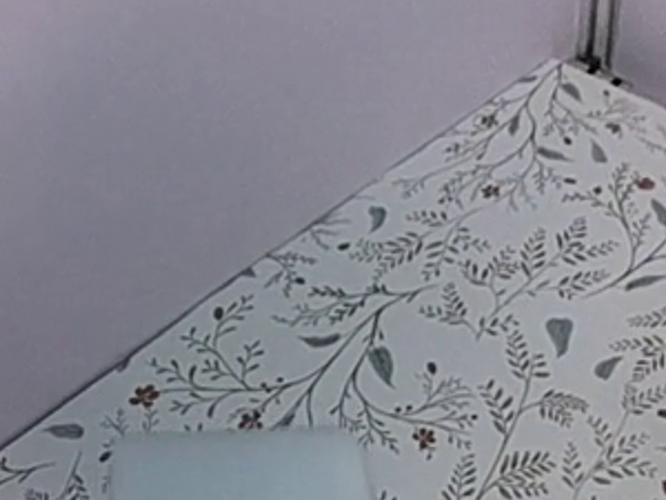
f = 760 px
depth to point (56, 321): 44 cm
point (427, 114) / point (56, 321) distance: 33 cm
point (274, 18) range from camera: 45 cm
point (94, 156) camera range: 41 cm
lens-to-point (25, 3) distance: 34 cm
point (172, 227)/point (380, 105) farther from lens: Point (380, 105)
